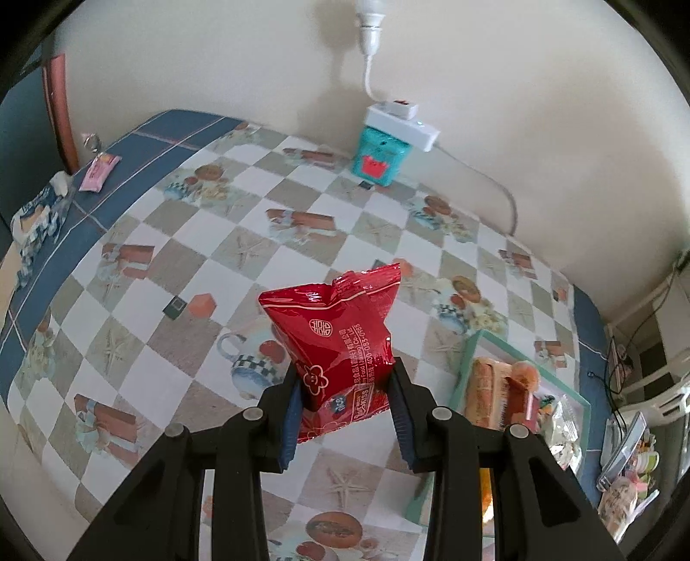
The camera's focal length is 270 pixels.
<question>Please estimate how far the point at column 502, row 356 lies from the point at column 556, row 204. In inches, please. Answer in JSON.</question>
<answer>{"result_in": 13.2}</answer>
<question>Estimate depth: the point at column 283, row 163. In inches, please. Answer in JSON.</question>
<answer>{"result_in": 15.7}</answer>
<question>Is the point at column 261, row 433 at a shallower depth than the point at column 340, row 211? Answer in JSON.</question>
<answer>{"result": true}</answer>
<question>Seen from the camera, which is farther off, the point at column 490, row 309 or the point at column 256, row 257? Answer in JSON.</question>
<answer>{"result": "point at column 490, row 309"}</answer>
<question>Need the closer of the point at column 556, row 204 and the point at column 502, row 356 to the camera. Answer in JSON.</question>
<answer>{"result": "point at column 502, row 356"}</answer>
